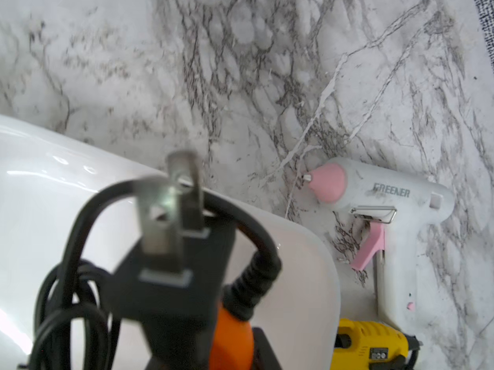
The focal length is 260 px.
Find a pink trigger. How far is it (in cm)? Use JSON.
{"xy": [373, 244], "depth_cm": 24.3}
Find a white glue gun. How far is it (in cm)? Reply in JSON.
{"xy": [402, 203], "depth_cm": 23.3}
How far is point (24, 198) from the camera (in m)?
0.163
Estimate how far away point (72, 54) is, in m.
0.173
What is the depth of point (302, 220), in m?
0.239
